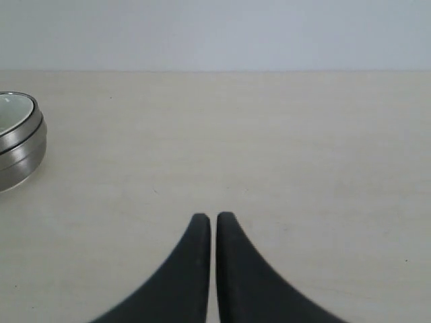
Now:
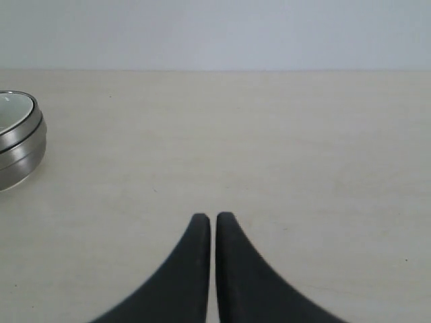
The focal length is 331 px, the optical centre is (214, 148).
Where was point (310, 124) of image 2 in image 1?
[310, 124]
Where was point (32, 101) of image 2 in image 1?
[32, 102]
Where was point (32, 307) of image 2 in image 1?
[32, 308]
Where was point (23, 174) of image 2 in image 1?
[24, 175]
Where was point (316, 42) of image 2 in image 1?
[315, 43]
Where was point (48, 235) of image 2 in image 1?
[48, 235]
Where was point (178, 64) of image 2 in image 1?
[178, 65]
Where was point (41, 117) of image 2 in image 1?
[41, 118]
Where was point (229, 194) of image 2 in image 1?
[230, 194]
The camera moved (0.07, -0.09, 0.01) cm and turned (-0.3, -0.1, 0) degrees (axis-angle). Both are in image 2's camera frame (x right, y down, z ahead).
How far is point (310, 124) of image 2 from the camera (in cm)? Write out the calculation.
Same point in image 1: (310, 124)
Lens distortion: small
Corrected for the turn = (310, 124) rotated by (0.3, 0.1, 0) degrees = (311, 122)
Disparity in y = 122 - 124 = -2 px, too small to triangulate
Depth: about 49.5 cm
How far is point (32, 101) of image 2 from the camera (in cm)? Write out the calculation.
Same point in image 1: (32, 102)
Lens distortion: small
Corrected for the turn = (32, 102) rotated by (0.3, 0.1, 0) degrees = (33, 100)
Disparity in x = 33 - 32 = 1 px, too small to triangulate
Depth: about 39.9 cm
